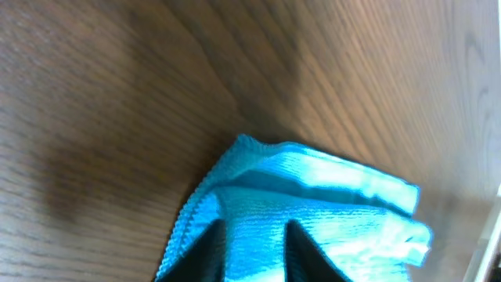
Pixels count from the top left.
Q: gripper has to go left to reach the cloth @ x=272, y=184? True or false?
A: False.
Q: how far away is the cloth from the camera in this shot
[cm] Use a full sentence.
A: The camera sees the cloth at a depth of 14.5 centimetres.
